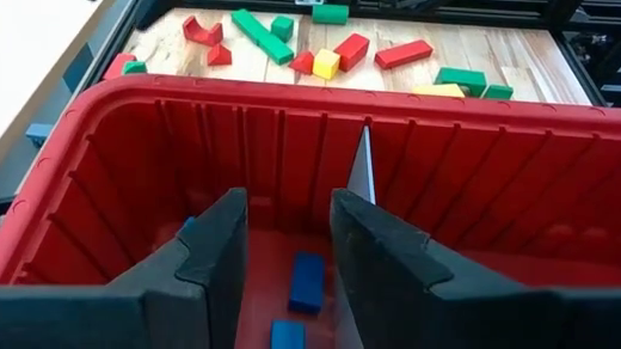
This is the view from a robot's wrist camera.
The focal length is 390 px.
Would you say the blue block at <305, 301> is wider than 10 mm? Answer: yes
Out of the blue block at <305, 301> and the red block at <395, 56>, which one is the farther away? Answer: the red block
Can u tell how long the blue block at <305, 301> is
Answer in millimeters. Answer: 55 mm
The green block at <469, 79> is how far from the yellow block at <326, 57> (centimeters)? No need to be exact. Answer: 21 cm
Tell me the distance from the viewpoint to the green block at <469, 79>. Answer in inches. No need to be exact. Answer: 22 in
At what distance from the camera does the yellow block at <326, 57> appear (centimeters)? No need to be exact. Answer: 58 cm
